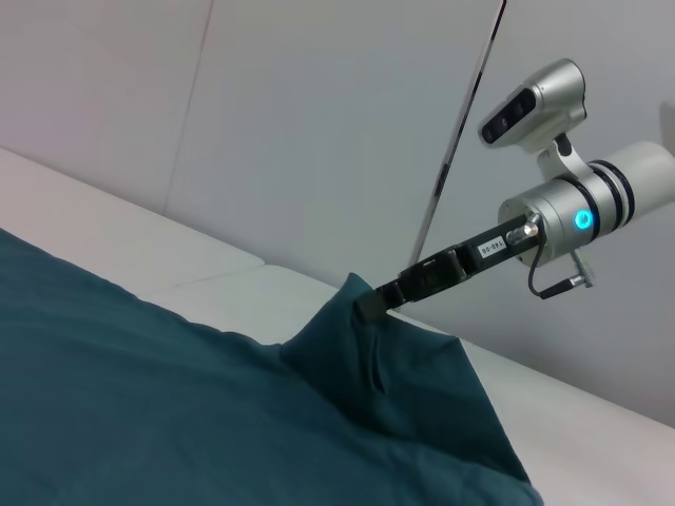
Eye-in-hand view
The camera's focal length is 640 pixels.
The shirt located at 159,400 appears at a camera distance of 437 millimetres.
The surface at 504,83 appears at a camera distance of 765 millimetres.
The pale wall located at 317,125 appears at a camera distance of 854 millimetres.
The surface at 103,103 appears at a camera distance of 968 millimetres.
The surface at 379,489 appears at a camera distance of 406 millimetres.
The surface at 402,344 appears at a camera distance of 492 millimetres.
